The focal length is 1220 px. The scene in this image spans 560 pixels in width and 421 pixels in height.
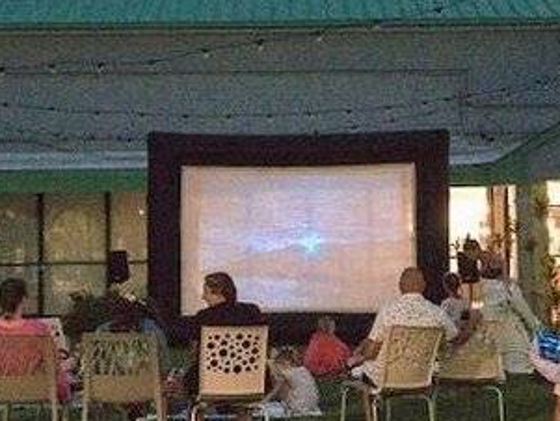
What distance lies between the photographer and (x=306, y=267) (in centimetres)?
1436

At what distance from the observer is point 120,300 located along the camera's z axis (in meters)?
8.30

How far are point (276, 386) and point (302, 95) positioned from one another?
50.3ft

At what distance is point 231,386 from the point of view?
305 inches

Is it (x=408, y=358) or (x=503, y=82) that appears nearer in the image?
(x=408, y=358)

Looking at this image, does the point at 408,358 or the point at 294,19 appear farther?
the point at 294,19

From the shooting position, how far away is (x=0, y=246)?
25.1 meters

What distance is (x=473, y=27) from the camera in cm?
2404

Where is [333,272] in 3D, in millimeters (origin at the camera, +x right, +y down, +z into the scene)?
(635, 734, 14324)

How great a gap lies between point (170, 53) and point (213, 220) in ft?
35.6

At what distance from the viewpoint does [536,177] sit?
60.2 feet

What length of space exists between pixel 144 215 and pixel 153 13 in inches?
157

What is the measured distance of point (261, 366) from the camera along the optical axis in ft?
25.5

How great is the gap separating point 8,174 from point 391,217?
31.9ft

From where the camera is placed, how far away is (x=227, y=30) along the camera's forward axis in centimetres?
2432

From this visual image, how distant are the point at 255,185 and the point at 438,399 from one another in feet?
13.5

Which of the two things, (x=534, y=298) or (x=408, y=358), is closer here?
(x=408, y=358)

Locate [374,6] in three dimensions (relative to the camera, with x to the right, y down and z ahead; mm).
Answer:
(1898, -4044, 24681)

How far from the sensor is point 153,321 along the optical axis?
27.8 ft

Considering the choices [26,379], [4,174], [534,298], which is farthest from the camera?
[4,174]

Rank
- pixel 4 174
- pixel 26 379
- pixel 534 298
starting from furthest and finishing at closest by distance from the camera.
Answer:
pixel 4 174, pixel 534 298, pixel 26 379

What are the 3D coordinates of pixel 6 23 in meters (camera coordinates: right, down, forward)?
(-5.27, -3.59, 24.05)

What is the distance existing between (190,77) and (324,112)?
279cm
